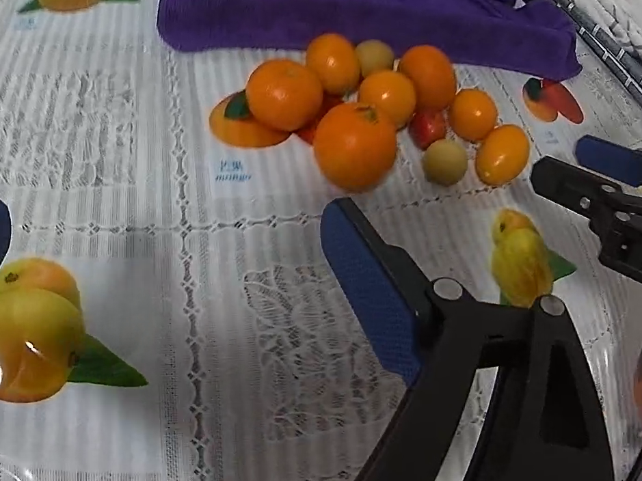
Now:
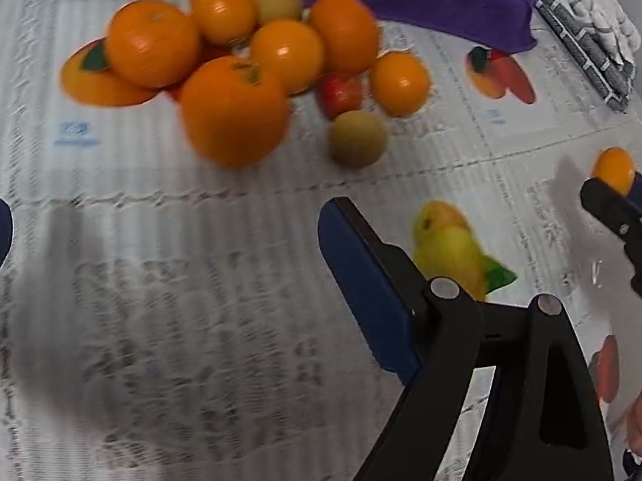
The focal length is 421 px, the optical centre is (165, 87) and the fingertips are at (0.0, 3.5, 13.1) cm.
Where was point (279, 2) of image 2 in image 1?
[375, 55]
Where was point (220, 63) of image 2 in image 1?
[344, 107]
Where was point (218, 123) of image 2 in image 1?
[346, 155]
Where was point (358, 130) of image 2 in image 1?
[445, 155]
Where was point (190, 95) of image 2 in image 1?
[321, 134]
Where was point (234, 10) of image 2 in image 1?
[342, 64]
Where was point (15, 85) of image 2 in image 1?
[173, 132]
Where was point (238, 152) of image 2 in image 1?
[361, 177]
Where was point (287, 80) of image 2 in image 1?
[392, 118]
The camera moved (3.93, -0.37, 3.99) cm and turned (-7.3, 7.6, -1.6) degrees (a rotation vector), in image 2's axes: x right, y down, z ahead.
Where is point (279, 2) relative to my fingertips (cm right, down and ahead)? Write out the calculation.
Match in image 1: (375, 55)
Lens distortion: too large to triangulate
Estimated depth ≈ 20.0 cm
Right of the camera ≈ 5.6 cm
Down from the camera ≈ -4.2 cm
From the fingertips = (right, down, depth) - fingertips = (5.6, -4.2, 20.0) - (0.0, 3.5, 13.1) = (5.6, -7.7, 6.9) cm
Between the fingers? no
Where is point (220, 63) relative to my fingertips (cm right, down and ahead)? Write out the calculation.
Match in image 1: (344, 107)
Lens distortion: too large to triangulate
Estimated depth ≈ 15.4 cm
Right of the camera = (x - centre x) × depth / focal length = (220 - 165) × 15.4 / 421 = 2.0 cm
Down from the camera = (y - centre y) × depth / focal length = (63 - 87) × 15.4 / 421 = -0.9 cm
From the fingertips = (right, down, depth) - fingertips = (2.0, -0.9, 15.4) - (0.0, 3.5, 13.1) = (2.0, -4.4, 2.3) cm
Between the fingers? no
